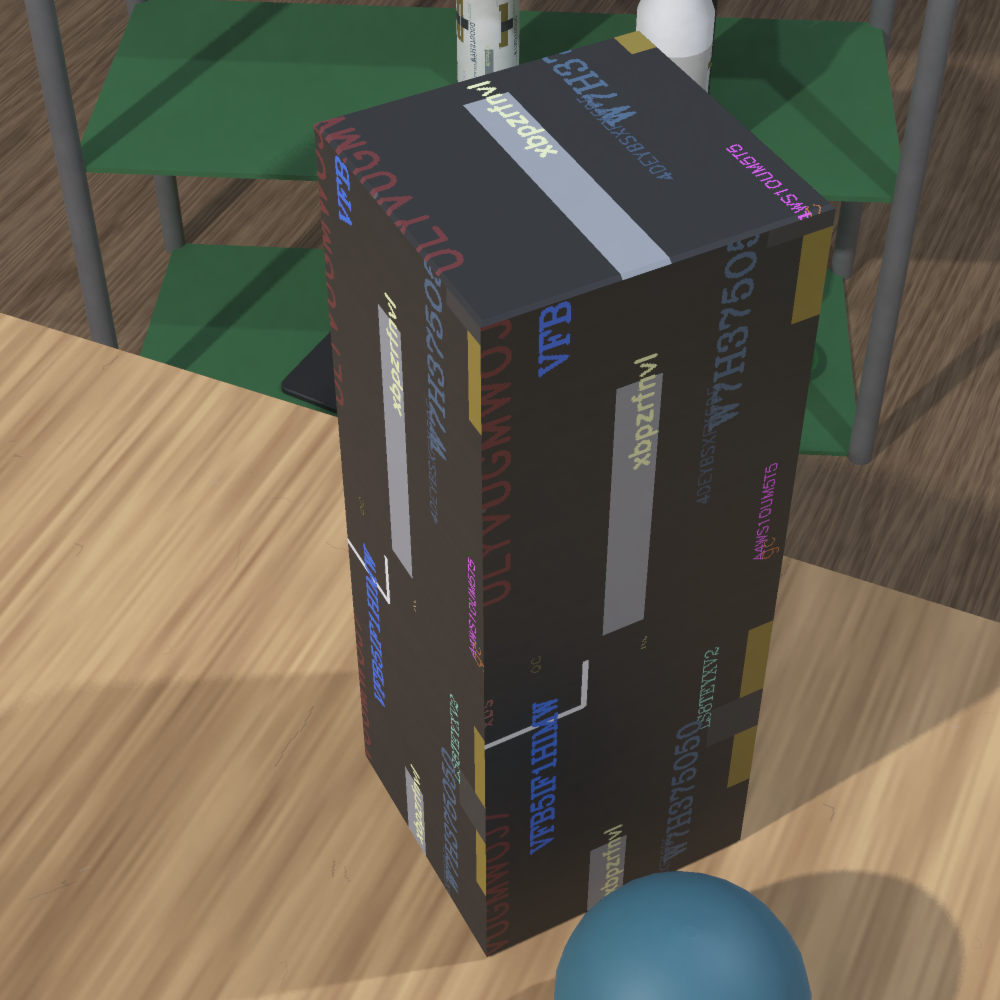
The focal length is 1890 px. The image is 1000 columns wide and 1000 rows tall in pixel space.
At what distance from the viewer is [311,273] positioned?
1902 mm

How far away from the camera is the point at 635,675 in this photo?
0.410 m

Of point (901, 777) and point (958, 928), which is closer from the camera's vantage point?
point (958, 928)

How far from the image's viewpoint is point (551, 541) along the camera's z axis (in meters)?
0.366

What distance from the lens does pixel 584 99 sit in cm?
36.8

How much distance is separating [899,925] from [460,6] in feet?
4.022

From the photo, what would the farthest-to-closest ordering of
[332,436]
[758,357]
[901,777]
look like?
[332,436] > [901,777] > [758,357]

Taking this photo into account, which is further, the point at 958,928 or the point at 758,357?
the point at 958,928

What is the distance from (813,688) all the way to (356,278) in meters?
0.209

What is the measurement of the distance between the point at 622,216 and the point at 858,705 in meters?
0.217

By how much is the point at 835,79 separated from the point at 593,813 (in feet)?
4.295

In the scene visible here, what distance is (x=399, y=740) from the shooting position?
1.519 feet

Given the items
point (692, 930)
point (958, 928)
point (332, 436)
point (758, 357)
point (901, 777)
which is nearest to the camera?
point (758, 357)

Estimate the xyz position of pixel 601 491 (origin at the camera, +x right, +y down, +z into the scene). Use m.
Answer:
(0.020, -0.002, 0.363)

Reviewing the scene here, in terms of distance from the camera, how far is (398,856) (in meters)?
0.479

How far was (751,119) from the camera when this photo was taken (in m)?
1.598

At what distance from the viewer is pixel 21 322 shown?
63.1 centimetres

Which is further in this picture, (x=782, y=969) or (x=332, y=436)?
(x=332, y=436)

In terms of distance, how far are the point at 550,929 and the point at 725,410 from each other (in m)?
0.160

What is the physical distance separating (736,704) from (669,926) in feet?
0.200

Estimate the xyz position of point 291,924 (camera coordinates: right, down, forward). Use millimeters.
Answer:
(-51, 104, 465)

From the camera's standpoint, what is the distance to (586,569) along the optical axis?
1.237 ft

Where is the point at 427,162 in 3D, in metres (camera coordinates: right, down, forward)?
(-0.014, -0.063, 0.353)
